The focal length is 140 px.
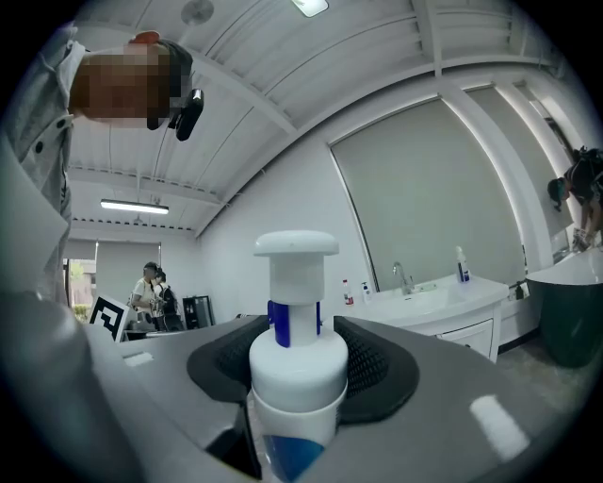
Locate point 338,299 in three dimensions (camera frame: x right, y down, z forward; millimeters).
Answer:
(330, 508, 1205)

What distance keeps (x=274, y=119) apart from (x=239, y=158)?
2.699 ft

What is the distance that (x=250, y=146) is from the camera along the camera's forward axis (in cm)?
159.5

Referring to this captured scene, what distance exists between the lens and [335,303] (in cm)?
121.7

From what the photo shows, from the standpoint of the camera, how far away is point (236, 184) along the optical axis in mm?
2008

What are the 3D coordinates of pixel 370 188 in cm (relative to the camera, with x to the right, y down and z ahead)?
(66.8, -52.9, 125.4)

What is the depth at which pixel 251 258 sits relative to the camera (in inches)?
75.67

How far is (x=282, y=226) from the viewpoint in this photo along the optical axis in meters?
1.627

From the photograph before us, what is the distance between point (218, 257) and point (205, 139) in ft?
6.641

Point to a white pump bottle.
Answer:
(294, 349)

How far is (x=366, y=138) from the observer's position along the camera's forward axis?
1.265 metres

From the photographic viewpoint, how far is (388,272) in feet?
3.740

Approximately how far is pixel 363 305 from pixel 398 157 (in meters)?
1.378

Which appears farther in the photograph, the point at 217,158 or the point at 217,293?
the point at 217,293

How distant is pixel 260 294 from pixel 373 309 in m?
1.426

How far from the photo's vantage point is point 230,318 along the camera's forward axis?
7.318 ft

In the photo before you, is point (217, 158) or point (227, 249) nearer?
point (217, 158)

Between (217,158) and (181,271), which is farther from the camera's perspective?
(181,271)
